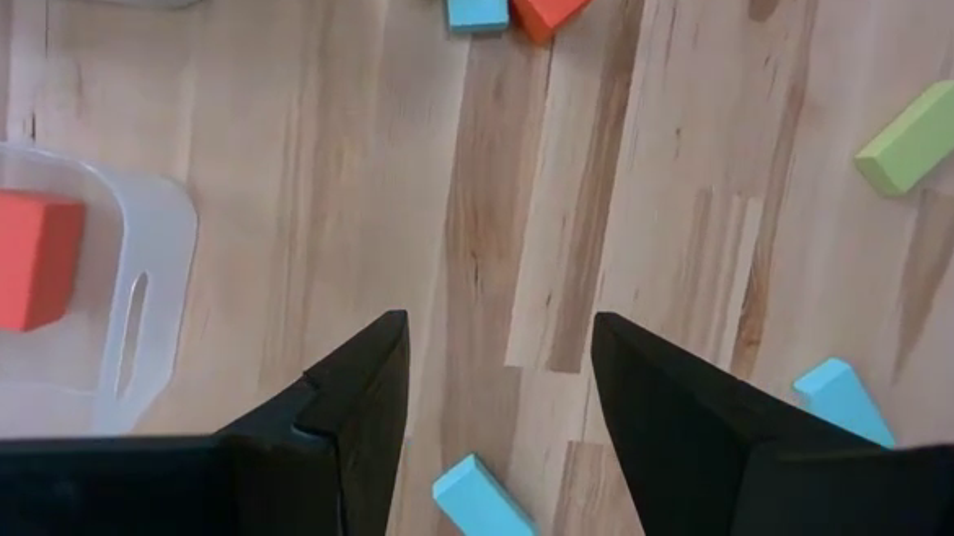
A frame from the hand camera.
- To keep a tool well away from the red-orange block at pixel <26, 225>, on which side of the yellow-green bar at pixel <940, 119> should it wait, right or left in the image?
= right
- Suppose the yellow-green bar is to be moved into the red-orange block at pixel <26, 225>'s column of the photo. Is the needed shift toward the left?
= yes
